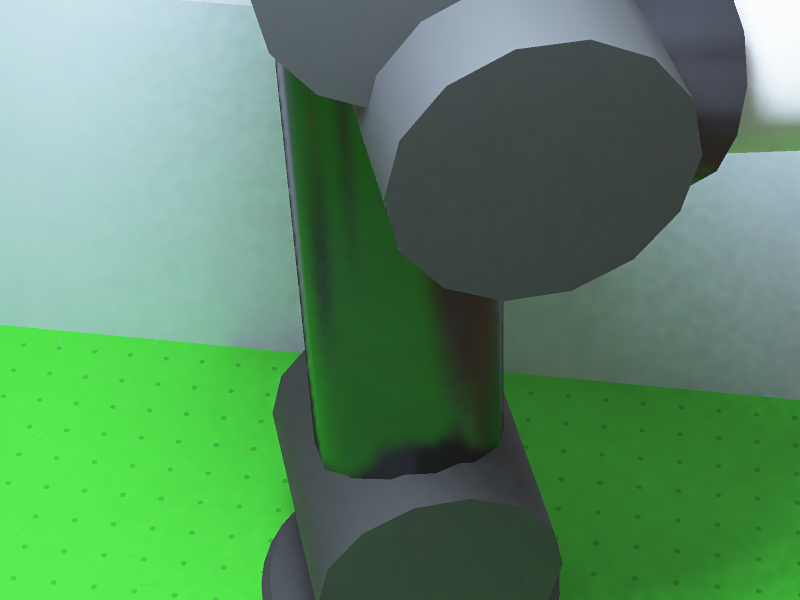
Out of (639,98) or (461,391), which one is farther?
(461,391)

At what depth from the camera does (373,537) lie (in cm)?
73.2

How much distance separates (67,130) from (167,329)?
0.436 feet

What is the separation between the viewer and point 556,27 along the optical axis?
0.555 metres

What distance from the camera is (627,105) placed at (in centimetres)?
57.0

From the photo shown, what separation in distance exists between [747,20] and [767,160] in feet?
0.813

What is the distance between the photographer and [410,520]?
2.396 feet

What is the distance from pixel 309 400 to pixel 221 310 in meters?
0.197

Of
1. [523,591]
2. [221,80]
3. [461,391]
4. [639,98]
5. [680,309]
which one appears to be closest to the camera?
[639,98]

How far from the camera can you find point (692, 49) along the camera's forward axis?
0.606 metres

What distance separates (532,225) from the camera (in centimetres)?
59.5

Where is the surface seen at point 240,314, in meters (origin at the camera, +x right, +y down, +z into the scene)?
(-0.083, 0.008, 0.979)

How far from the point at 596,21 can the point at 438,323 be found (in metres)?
0.160

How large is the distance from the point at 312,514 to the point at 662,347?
0.866 feet

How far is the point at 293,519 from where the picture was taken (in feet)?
2.829

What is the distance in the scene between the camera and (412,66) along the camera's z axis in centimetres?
57.0

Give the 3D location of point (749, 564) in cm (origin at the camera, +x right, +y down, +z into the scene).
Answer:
(16.4, 12.4, 88.9)

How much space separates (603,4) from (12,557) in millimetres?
452

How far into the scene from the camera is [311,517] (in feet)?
2.508

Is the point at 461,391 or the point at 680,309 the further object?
the point at 680,309

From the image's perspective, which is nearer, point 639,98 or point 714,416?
point 639,98

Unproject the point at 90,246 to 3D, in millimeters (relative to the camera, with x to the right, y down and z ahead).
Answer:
(-157, -27, 961)

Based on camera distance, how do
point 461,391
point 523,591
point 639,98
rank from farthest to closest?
point 523,591 → point 461,391 → point 639,98
